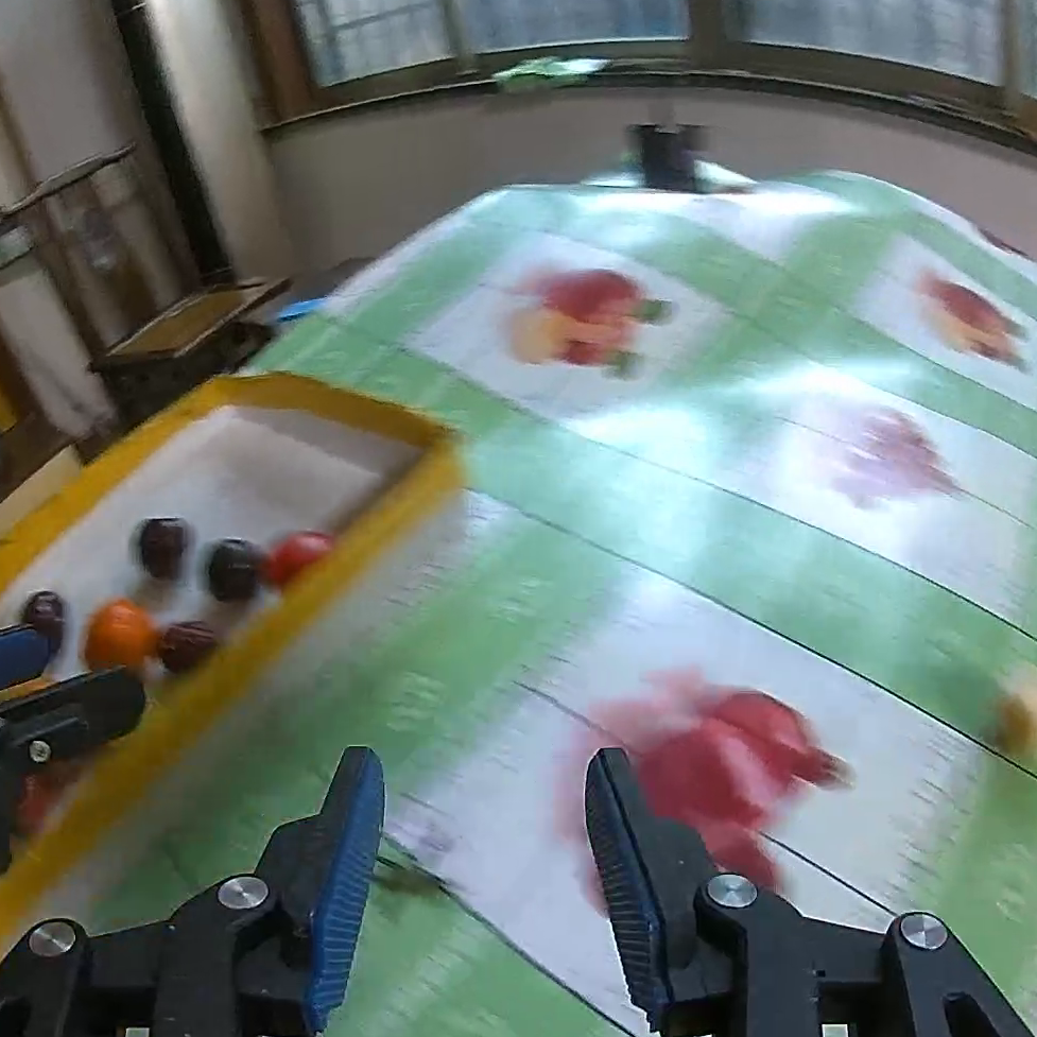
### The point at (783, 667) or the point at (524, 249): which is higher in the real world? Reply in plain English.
The point at (524, 249) is higher.

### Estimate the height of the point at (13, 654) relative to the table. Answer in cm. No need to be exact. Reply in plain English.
It's 7 cm up.

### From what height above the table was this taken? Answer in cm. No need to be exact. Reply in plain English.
The camera is at 18 cm.

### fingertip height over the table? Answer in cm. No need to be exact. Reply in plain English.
I'd estimate 6 cm.

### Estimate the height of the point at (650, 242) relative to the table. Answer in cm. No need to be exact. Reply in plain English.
It's 4 cm up.

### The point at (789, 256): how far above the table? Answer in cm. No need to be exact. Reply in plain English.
It's 4 cm up.

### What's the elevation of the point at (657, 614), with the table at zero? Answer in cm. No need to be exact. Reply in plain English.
Its height is 0 cm.

